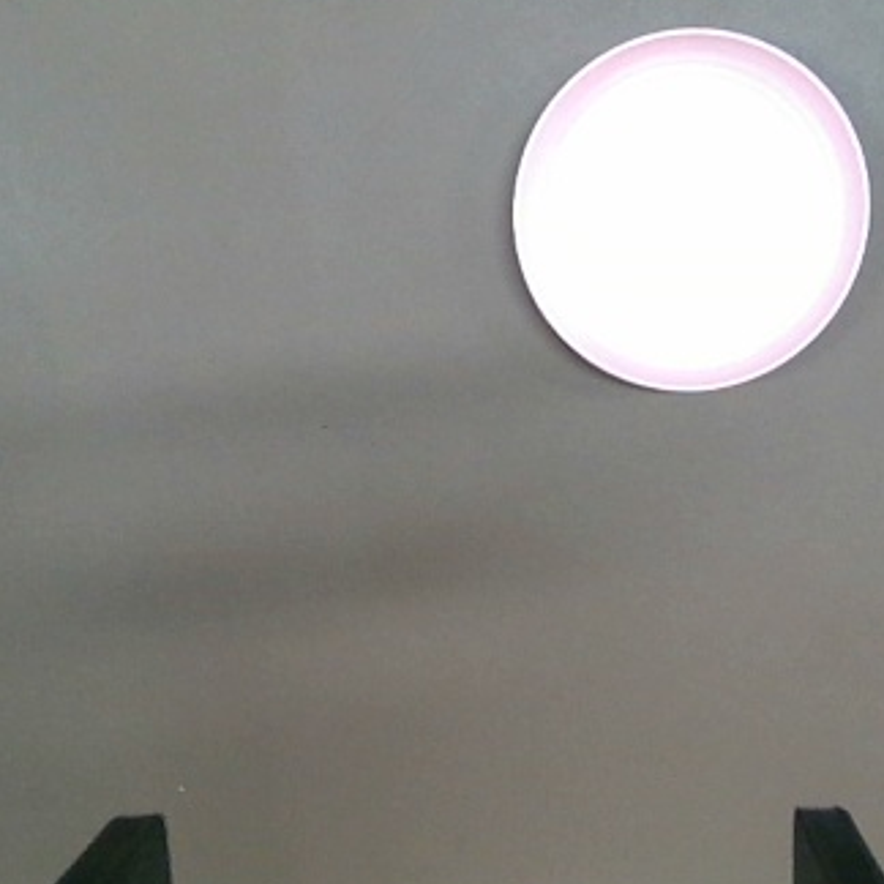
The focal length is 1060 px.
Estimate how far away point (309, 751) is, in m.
0.681
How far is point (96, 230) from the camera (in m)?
0.611
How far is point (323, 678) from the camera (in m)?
0.669
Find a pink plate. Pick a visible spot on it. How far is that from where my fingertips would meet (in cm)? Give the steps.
Where the fingertips would meet: at (482, 828), depth ~ 16.4 cm
Pink plate: at (694, 173), depth ~ 58.8 cm
Forward = object depth - fingertip depth = 58.8 - 16.4 = 42.4 cm
Right of the fingertips ~ 9.0 cm
Down from the fingertips ~ -21.0 cm
Straight-line distance = sqrt(forward**2 + right**2 + down**2) = sqrt(42.4**2 + 9.0**2 + (-21.0)**2) = 48.2 cm
